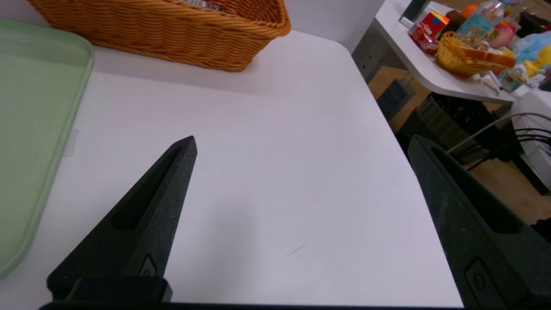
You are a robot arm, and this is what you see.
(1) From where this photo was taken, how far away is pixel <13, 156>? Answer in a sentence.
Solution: The camera is separated from pixel <13, 156> by 216mm.
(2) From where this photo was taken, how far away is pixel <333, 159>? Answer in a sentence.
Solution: The camera is separated from pixel <333, 159> by 342mm.
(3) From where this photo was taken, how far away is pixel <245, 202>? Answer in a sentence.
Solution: The camera is separated from pixel <245, 202> by 264mm.
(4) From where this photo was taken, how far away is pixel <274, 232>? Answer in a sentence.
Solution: The camera is separated from pixel <274, 232> by 256mm.
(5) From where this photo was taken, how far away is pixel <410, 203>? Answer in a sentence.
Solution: The camera is separated from pixel <410, 203> by 341mm.
